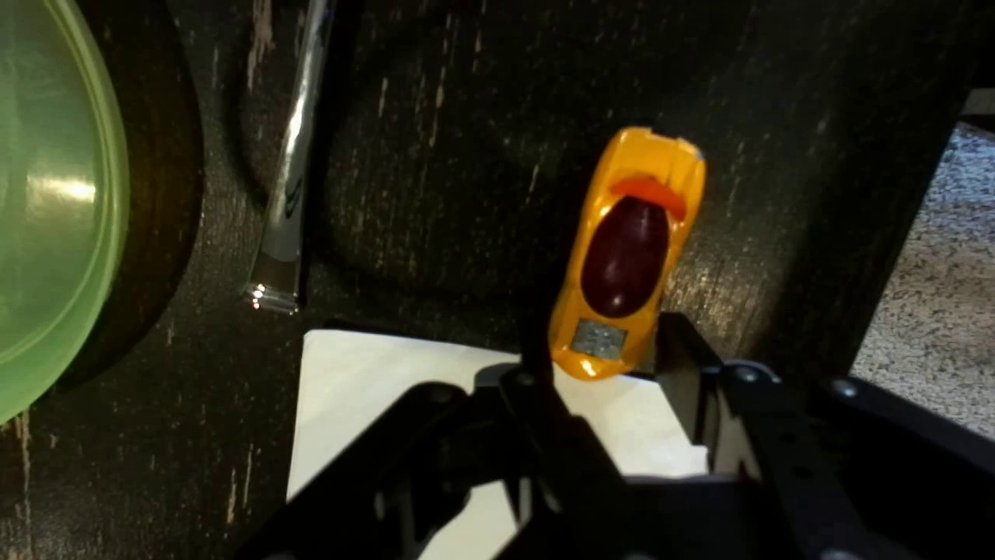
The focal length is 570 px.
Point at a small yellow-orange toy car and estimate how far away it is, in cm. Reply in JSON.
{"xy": [625, 257], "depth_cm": 14.3}
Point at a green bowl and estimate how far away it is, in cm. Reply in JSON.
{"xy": [54, 218], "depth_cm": 16.4}
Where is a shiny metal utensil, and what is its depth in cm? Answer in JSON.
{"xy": [284, 203], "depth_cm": 16.3}
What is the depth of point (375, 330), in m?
0.18
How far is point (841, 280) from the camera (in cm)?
17.7
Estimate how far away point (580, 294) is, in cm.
14.8
